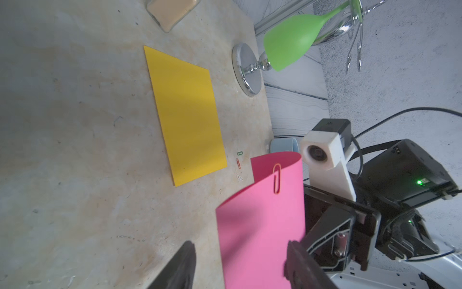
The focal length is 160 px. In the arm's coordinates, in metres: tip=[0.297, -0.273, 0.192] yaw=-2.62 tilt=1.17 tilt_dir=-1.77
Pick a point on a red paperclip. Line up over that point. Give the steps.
Red paperclip: pixel (276, 192)
Where the gripper would land: (237, 244)
Offset right in the image: about 0.020 m
Offset up in the image: about 0.029 m
Image right, in the arm's axes = (cos(yaw), sin(yaw)) = (cos(-2.62), sin(-2.62)) = (-0.867, -0.498)
Image up, in the arm's axes = (-sin(yaw), cos(yaw)) = (0.498, -0.867)
Move = offset right * image right + offset up * image up = 0.020 * (-0.867, -0.498) + 0.029 * (0.498, -0.867) = (-0.003, -0.035) m
New position = tip + move = (0.297, -0.273) + (-0.003, -0.035) = (0.294, -0.308) m
Length of the move = sqrt((-0.003)^2 + (-0.035)^2) = 0.035 m
Already lined up (within 0.02 m)? 0.035 >= 0.02, so no
